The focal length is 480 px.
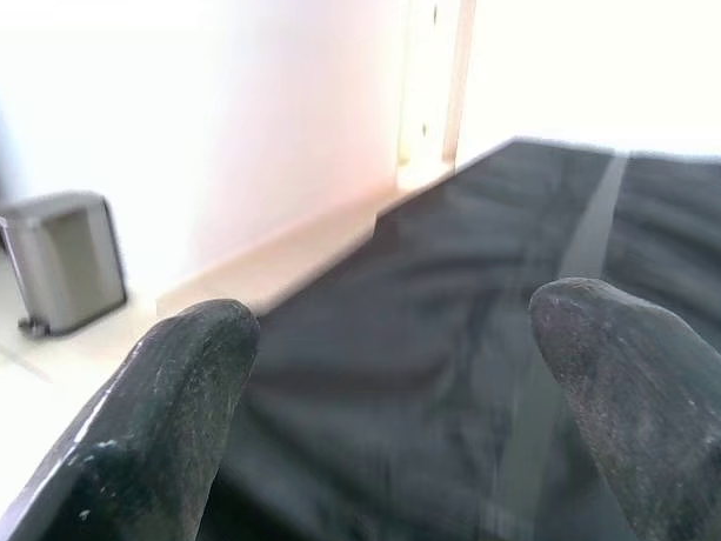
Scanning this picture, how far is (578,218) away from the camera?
361 mm

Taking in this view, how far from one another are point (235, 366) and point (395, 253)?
0.205m

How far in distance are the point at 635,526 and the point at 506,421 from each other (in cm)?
8.9

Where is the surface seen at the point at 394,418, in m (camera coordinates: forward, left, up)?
(0.163, -0.012, -0.050)

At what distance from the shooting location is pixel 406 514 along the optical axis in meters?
0.140

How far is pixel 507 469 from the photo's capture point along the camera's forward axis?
0.142 m

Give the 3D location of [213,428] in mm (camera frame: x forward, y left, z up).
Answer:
(78, 24, -26)

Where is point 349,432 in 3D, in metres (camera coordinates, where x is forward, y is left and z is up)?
(0.157, 0.003, -0.053)

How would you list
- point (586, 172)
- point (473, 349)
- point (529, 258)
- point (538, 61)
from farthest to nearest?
point (538, 61)
point (586, 172)
point (529, 258)
point (473, 349)

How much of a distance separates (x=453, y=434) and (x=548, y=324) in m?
0.074

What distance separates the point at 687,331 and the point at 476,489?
0.088 metres

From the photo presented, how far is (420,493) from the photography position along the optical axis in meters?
0.140

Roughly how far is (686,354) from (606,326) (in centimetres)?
1.2

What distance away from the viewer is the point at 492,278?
25.8 cm

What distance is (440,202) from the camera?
0.387m

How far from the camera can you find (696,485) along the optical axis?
0.061 metres

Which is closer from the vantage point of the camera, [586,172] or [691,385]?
[691,385]

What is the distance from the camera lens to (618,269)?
0.896 feet

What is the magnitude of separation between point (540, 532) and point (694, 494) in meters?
0.076

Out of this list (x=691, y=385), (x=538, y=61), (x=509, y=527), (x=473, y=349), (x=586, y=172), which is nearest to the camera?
(x=691, y=385)

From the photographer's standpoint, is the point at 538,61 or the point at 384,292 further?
the point at 538,61

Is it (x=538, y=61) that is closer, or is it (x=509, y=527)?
(x=509, y=527)

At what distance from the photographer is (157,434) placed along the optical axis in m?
0.061
